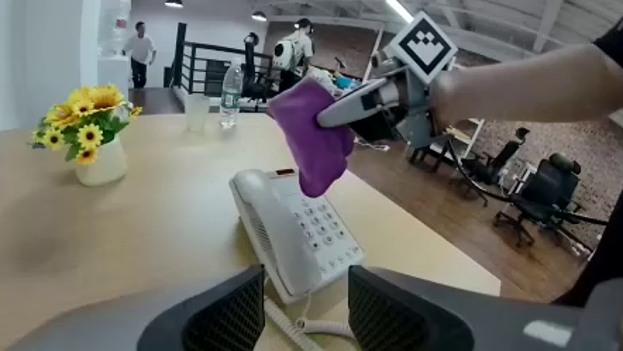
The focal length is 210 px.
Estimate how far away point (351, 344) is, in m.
0.214
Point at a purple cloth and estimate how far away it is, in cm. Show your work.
Pixel: (320, 150)
Edges: (295, 86), (335, 180)
Size in pixels = √((335 − 295)² + (180 − 86)²) = 102 px
Actual size ≈ 12.9 cm
Depth = focal length × actual size ÷ size in pixels = 210 × 12.9 ÷ 102 = 26.6 cm
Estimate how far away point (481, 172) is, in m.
2.693
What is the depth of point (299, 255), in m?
0.265
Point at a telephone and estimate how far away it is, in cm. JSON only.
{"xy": [305, 247], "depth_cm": 27.4}
